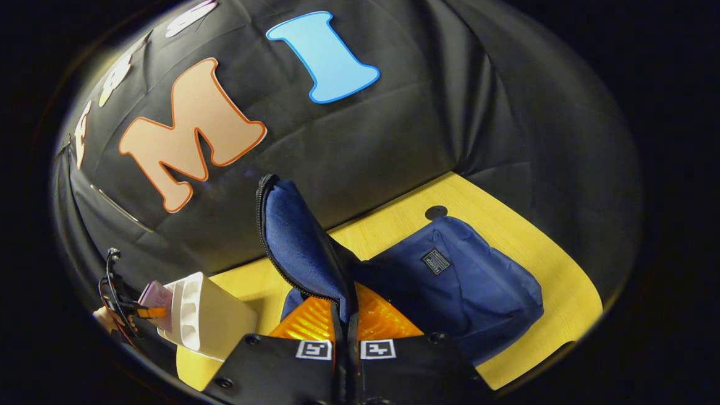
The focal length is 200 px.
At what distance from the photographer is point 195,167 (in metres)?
0.333

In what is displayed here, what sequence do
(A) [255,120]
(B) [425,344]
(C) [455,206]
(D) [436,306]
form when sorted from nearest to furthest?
(B) [425,344] < (D) [436,306] < (A) [255,120] < (C) [455,206]

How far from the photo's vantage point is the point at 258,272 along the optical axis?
53.6 centimetres

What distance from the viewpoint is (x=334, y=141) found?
1.323 feet

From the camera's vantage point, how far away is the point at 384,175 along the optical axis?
48.1 cm

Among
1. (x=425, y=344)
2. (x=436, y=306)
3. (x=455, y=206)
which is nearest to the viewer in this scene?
(x=425, y=344)

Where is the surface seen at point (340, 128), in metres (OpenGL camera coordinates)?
(-0.040, 0.179, -0.391)

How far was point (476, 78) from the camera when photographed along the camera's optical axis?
363 millimetres

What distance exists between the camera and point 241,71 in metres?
0.269

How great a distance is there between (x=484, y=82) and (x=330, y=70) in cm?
42.2

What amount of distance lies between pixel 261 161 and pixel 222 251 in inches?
14.50

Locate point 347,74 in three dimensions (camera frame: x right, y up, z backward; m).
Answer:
(-0.022, 0.304, -0.331)

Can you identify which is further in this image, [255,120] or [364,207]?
[364,207]

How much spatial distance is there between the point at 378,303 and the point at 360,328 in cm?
2.7

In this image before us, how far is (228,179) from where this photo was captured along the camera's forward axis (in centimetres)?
37.8

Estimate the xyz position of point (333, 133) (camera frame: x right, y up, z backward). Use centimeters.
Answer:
(-5.5, 16.5, -39.3)

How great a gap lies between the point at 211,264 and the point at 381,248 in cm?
58.5

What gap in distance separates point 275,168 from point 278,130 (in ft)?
0.312

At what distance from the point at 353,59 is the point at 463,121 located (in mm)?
334

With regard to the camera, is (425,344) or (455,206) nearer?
(425,344)

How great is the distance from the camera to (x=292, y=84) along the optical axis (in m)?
0.317

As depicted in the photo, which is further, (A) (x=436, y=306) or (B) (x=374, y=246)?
(B) (x=374, y=246)

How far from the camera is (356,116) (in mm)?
385
